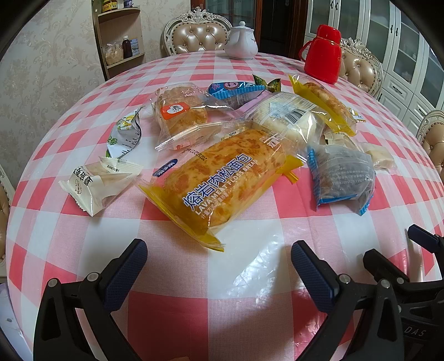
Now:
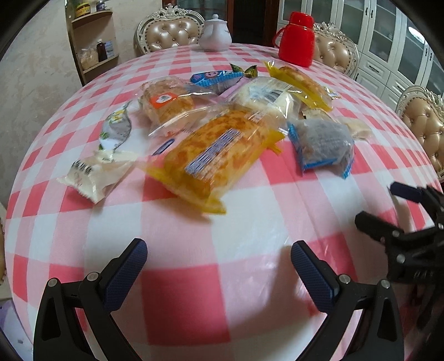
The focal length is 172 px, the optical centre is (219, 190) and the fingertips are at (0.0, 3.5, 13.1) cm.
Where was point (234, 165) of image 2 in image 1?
[240, 197]
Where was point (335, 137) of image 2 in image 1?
[358, 171]
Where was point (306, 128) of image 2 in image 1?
[327, 156]
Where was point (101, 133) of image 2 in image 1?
[109, 138]
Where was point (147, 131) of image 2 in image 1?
[156, 142]
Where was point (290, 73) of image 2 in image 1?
[315, 91]
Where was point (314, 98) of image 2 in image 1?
[338, 122]
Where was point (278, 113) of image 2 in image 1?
[298, 136]
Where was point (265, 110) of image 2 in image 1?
[284, 132]
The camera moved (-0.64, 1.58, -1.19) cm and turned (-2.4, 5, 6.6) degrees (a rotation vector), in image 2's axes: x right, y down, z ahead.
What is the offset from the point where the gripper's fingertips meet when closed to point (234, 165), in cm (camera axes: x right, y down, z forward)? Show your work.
In image 1: (240, 197)
Lens distortion: small
With the camera's turn undone = (240, 197) rotated by (2.4, -5, -6.6) degrees = (225, 188)
Parallax in y = 188 - 165 = 23 px
Pixels from centre = 188 - 190 = -2 px
Depth = (focal length * move down - pixels from centre * move ahead) / parallax = (172 * 1.58 - (-2) * (-1.19)) / 23 = (271.76 - 2.38) / 23 = 269.38 / 23 = 11.7 cm
Right of the camera = (x - centre x) * depth / focal length = (234 - 219) * 11.7 / 172 = 1.0 cm
Down from the camera = (y - centre y) * depth / focal length = (165 - 190) * 11.7 / 172 = -1.7 cm
Offset = (right, down, depth) - fingertips = (1.0, -1.7, 11.7) - (0.0, 3.5, 13.1) = (1.0, -5.2, -1.4) cm
Between the fingers? no
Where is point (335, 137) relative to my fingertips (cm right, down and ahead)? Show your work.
In image 1: (358, 171)
Lens distortion: too large to triangulate
Depth by eye ≈ 14.2 cm
Right of the camera ≈ 12.1 cm
Down from the camera ≈ -5.5 cm
Offset = (right, down, depth) - fingertips = (12.1, -5.5, 14.2) - (0.0, 3.5, 13.1) = (12.1, -9.0, 1.1) cm
Between the fingers? no
